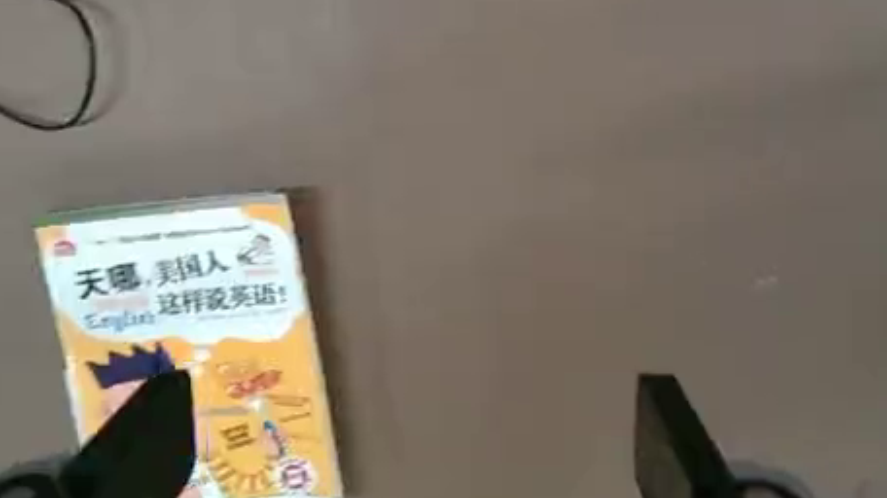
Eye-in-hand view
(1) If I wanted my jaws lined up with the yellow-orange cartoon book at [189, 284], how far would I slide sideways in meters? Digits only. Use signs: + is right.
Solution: -0.178
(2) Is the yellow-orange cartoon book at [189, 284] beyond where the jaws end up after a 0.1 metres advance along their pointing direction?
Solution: Yes
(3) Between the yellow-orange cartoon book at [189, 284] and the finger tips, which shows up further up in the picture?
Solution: The yellow-orange cartoon book at [189, 284]
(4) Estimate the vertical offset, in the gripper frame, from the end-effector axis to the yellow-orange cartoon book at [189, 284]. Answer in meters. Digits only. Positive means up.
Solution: -0.091
